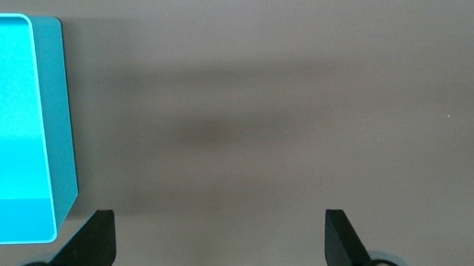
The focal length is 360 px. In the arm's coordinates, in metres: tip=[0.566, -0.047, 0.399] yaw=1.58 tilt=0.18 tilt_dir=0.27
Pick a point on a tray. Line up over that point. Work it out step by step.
Tray: pixel (56, 123)
Where the gripper would land: (224, 55)
Error right in the image ≈ -0.244 m
Error up in the image ≈ -0.082 m
Image right, in the arm's axes = (cos(yaw), sin(yaw)) = (cos(1.58), sin(1.58)) = (-0.009, 1.000)
Image up, in the arm's axes = (-sin(yaw), cos(yaw)) = (-1.000, -0.009)
Move = error right × image right + error up × image up = -0.244 × (-0.009, 1.000) + (-0.082) × (-1.000, -0.009) = (0.084, -0.243) m
Goal = tip + move = (0.566, -0.047) + (0.084, -0.243) = (0.650, -0.290) m
Length of the move = √(0.084² + (-0.243)²) = 0.257 m
Lined up already (within 0.02 m)? 0.257 ≥ 0.02, so no
